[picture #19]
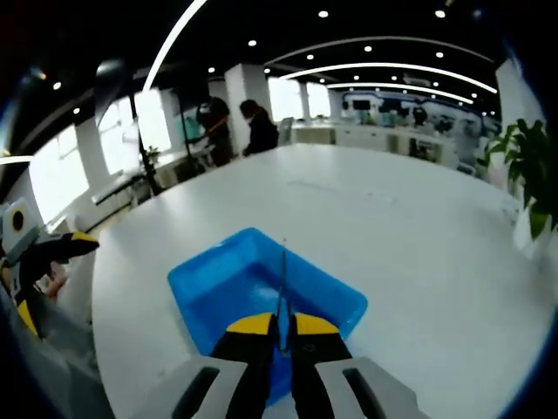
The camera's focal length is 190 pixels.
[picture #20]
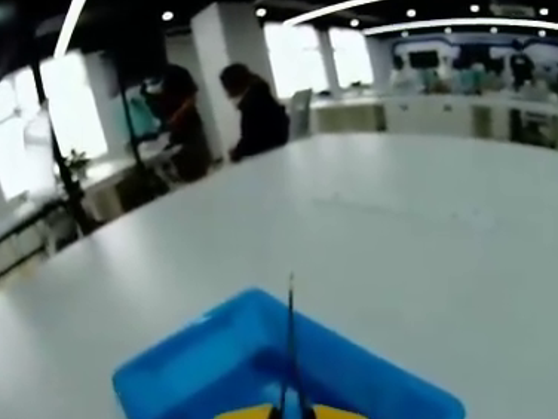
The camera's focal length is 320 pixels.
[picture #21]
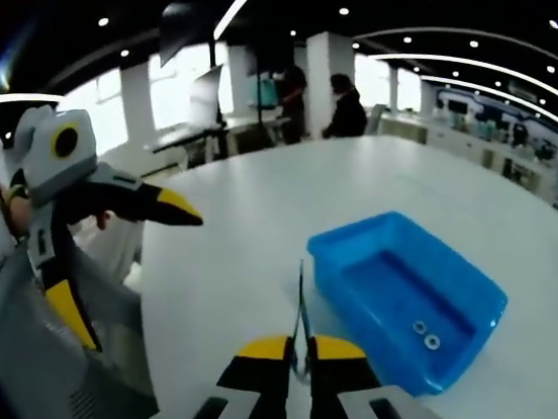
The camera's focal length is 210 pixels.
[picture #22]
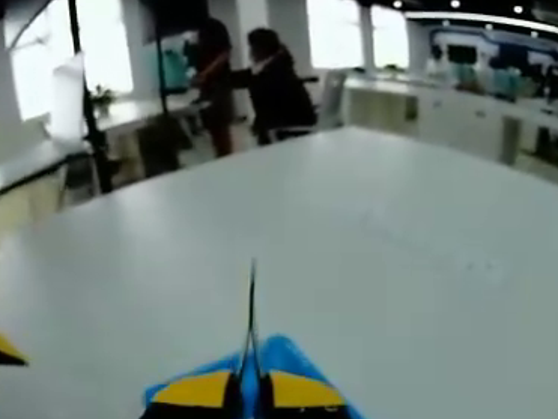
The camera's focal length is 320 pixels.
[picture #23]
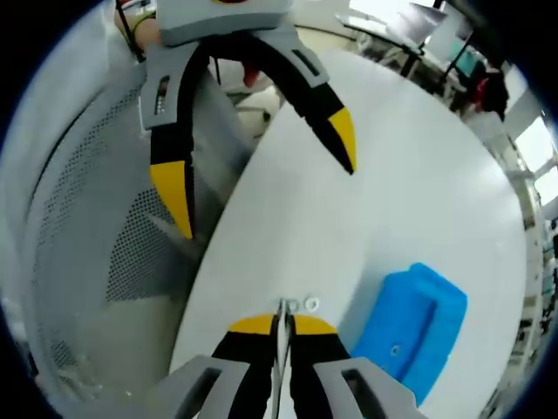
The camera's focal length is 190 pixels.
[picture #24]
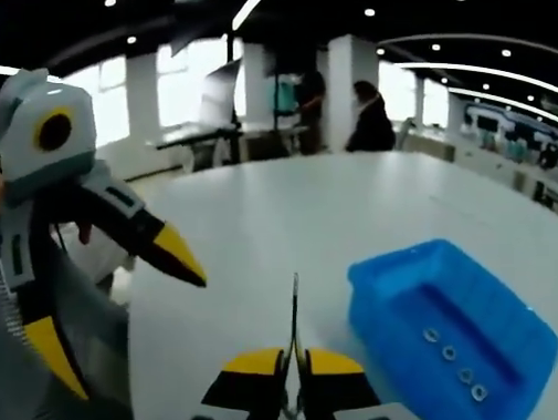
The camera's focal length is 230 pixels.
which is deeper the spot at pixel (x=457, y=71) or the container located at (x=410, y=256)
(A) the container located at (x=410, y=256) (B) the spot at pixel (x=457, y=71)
B
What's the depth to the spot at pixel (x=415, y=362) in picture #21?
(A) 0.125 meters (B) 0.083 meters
B
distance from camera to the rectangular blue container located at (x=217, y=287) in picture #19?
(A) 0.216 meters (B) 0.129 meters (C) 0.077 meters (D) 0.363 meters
A
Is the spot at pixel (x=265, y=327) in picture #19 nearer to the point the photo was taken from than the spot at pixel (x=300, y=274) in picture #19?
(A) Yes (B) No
A
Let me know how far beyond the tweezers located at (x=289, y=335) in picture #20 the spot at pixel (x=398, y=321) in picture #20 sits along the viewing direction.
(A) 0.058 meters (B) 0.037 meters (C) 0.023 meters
B
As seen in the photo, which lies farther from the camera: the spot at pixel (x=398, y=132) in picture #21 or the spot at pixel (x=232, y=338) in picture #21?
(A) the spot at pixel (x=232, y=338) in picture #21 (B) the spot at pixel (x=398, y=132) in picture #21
B
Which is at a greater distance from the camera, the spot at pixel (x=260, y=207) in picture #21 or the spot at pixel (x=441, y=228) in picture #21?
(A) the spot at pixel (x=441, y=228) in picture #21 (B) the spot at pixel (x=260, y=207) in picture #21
B
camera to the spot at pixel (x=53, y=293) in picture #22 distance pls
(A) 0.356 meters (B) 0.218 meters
A
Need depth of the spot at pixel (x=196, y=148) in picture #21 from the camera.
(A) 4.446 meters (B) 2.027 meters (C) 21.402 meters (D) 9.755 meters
B
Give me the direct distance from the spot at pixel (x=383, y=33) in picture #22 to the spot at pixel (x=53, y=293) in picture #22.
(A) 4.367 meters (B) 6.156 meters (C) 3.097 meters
B
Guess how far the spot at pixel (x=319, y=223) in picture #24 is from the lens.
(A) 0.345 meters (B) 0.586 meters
A
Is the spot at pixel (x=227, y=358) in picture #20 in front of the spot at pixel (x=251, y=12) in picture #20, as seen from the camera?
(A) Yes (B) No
A
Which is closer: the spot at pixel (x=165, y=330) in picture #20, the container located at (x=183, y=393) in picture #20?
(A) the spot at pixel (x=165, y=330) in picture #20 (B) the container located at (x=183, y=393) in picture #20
B
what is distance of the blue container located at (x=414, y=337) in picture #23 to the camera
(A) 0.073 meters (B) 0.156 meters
B
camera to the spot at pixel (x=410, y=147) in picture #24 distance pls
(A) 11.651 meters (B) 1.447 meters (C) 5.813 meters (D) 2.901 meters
D
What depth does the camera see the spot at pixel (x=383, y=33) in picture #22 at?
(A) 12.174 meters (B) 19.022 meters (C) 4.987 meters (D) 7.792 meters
C
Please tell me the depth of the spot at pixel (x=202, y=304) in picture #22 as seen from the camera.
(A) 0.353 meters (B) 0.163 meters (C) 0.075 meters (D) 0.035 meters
A
